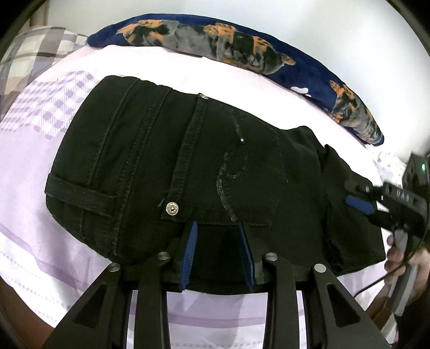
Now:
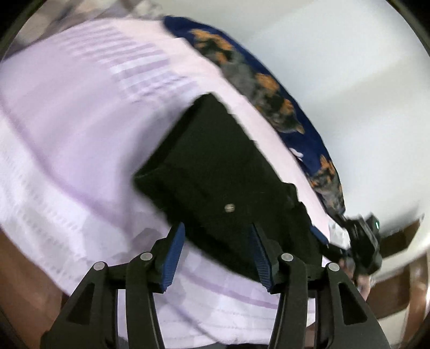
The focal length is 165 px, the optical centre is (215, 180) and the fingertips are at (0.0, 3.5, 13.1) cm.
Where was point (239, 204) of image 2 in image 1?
[192, 198]
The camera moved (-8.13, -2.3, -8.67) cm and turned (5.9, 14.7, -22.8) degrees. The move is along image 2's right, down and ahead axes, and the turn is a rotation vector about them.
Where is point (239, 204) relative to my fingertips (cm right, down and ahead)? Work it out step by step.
Same point in image 1: (192, 198)
Lens distortion: small
With the camera's turn undone = (192, 198) rotated by (-5.9, -14.7, 22.8) degrees = (137, 197)
Shift in x = 137 - 239 = -102 px
Pixels from centre = 137 - 215 = -78 px
Depth = (focal length · move right - pixels from centre · move ahead) / shift = (165 · (-8.13) - (-78) · (-8.67)) / (-102) = (-1341.45 - 676.26) / (-102) = -2017.71 / (-102) = 19.8 cm
Right of the camera = (x - centre x) · depth / focal length = (239 - 215) · 19.8 / 165 = 2.9 cm
Down from the camera = (y - centre y) · depth / focal length = (204 - 180) · 19.8 / 165 = 2.9 cm
From the fingertips = (right, down, depth) - fingertips = (2.9, 2.9, 19.8) - (0.0, 3.5, 13.1) = (2.9, -0.6, 6.7) cm
Is that point where the fingertips would close? no
